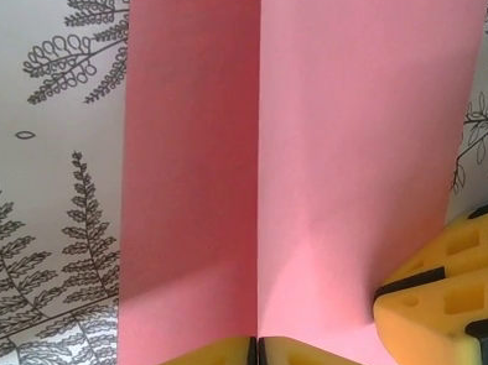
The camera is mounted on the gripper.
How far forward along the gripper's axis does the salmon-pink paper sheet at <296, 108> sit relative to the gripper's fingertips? 37 millimetres
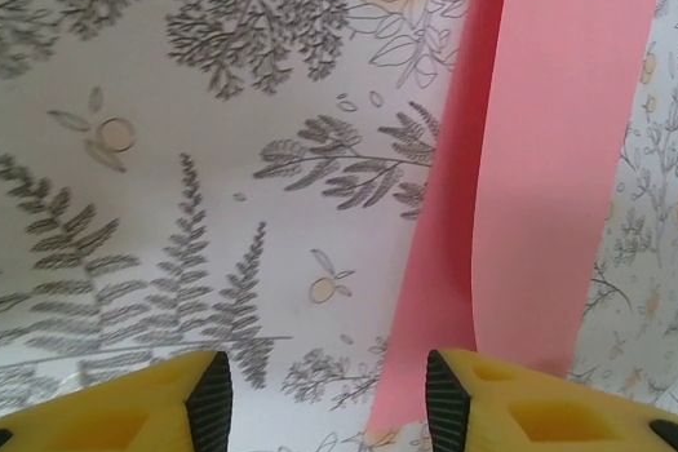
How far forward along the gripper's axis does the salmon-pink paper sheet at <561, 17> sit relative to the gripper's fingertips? 122 millimetres
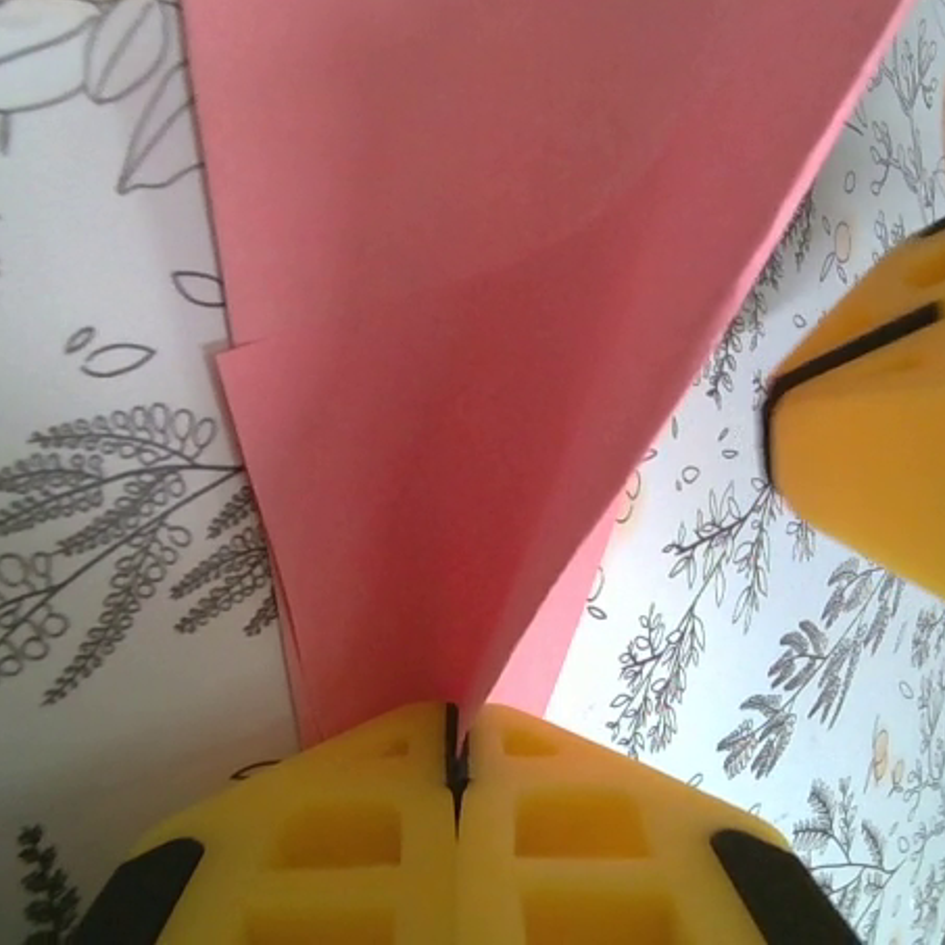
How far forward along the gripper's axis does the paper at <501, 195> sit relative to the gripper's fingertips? 22 millimetres
